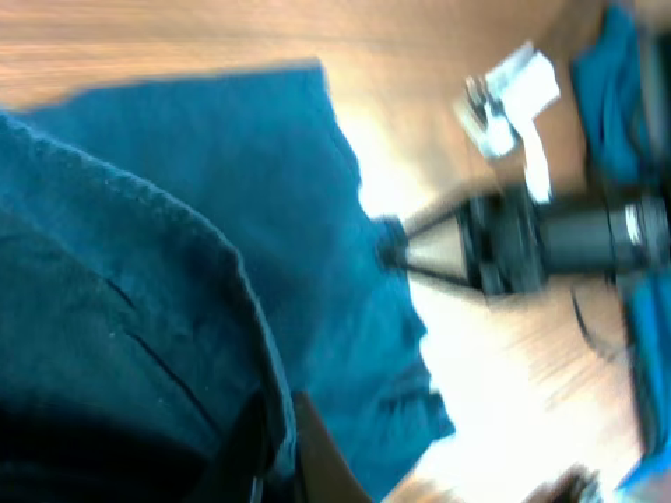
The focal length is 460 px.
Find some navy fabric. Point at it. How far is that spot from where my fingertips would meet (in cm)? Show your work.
Where the fingertips would meet: at (278, 413), depth ≈ 9.5 cm
Navy fabric: at (112, 242), depth ≈ 27.6 cm
Ahead = object depth - fingertip depth = 27.6 - 9.5 = 18.1 cm
Right of the fingertips ≈ -10.3 cm
Down from the fingertips ≈ -4.0 cm
Straight-line distance = √(ahead² + right² + down²) = √(18.1² + (-10.3)² + (-4.0)²) = 21.2 cm
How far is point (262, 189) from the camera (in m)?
0.33
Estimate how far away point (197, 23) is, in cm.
31.8
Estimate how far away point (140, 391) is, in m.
0.27
